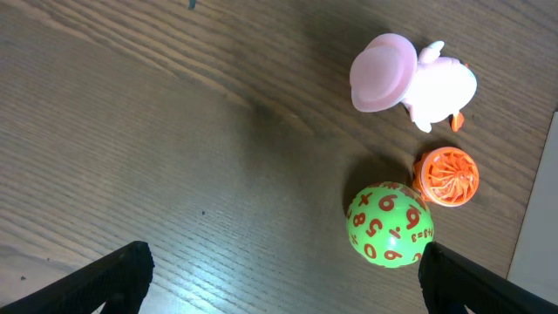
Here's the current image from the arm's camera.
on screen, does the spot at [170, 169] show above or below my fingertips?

In the picture, the spot at [170, 169] is above the fingertips.

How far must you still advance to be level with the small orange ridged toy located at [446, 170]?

14.3cm forward.

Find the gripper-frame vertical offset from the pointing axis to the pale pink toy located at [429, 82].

2.5cm up.

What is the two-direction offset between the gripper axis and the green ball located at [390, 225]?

Move the gripper 7.7cm right and 5.8cm down.

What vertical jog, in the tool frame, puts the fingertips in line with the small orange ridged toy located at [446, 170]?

It's 4.5cm down.

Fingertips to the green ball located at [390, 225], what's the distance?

It's 12.9cm.

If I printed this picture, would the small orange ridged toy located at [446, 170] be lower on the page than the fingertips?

No.

